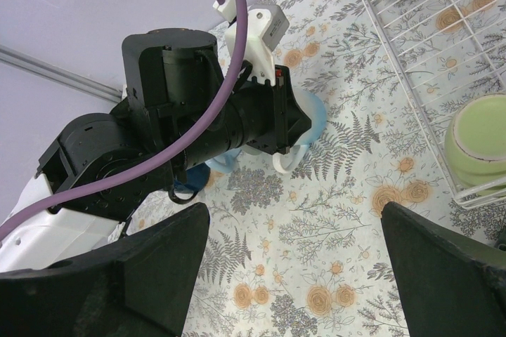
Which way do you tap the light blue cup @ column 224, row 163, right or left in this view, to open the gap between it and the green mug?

left

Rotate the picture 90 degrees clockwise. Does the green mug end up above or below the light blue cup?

below

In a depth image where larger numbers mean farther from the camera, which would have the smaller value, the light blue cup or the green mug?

the green mug

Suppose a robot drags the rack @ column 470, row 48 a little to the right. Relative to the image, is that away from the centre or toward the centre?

away from the centre

